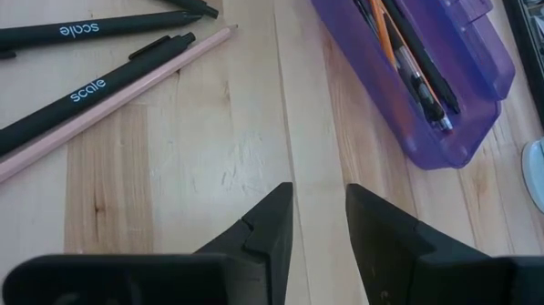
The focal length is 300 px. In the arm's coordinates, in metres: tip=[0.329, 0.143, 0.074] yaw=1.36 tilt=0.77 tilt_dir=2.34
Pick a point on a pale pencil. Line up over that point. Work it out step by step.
Pale pencil: pixel (16, 160)
Spot straight below the gripper: (238, 205)
Gap right in the image ≈ -0.112 m
Gap up in the image ≈ 0.017 m
Image right, in the arm's axes = (cos(yaw), sin(yaw)) = (cos(1.36), sin(1.36)) = (0.209, 0.978)
Image up, in the arm's axes = (-sin(yaw), cos(yaw)) = (-0.978, 0.209)
Move = gap right × image right + gap up × image up = -0.112 × (0.209, 0.978) + 0.017 × (-0.978, 0.209) = (-0.040, -0.106) m
Goal = tip + move = (0.329, 0.143) + (-0.040, -0.106) = (0.289, 0.037) m
Length of the move = √((-0.040)² + (-0.106)²) = 0.113 m
Lined up before the move (within 0.02 m)? 0.113 ≥ 0.02, so no
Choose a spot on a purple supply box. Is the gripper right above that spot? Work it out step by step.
Purple supply box: pixel (446, 8)
Spot straight below the gripper: (238, 205)
Gap right in the image ≈ 0.209 m
Gap up in the image ≈ 0.211 m
Image right, in the arm's axes = (cos(yaw), sin(yaw)) = (cos(1.36), sin(1.36)) = (0.209, 0.978)
Image up, in the arm's axes = (-sin(yaw), cos(yaw)) = (-0.978, 0.209)
Move = gap right × image right + gap up × image up = 0.209 × (0.209, 0.978) + 0.211 × (-0.978, 0.209) = (-0.163, 0.249) m
Goal = tip + move = (0.329, 0.143) + (-0.163, 0.249) = (0.166, 0.392) m
Length of the move = √((-0.163)² + 0.249²) = 0.298 m
Lined up (within 0.02 m)? 0.298 ≥ 0.02, so no
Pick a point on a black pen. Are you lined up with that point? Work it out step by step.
Black pen: pixel (155, 55)
Spot straight below the gripper: (238, 205)
Gap right in the image ≈ -0.060 m
Gap up in the image ≈ 0.088 m
Image right, in the arm's axes = (cos(yaw), sin(yaw)) = (cos(1.36), sin(1.36)) = (0.209, 0.978)
Image up, in the arm's axes = (-sin(yaw), cos(yaw)) = (-0.978, 0.209)
Move = gap right × image right + gap up × image up = -0.060 × (0.209, 0.978) + 0.088 × (-0.978, 0.209) = (-0.099, -0.040) m
Goal = tip + move = (0.329, 0.143) + (-0.099, -0.040) = (0.230, 0.103) m
Length of the move = √((-0.099)² + (-0.040)²) = 0.107 m
Lined up (within 0.02 m)? 0.107 ≥ 0.02, so no
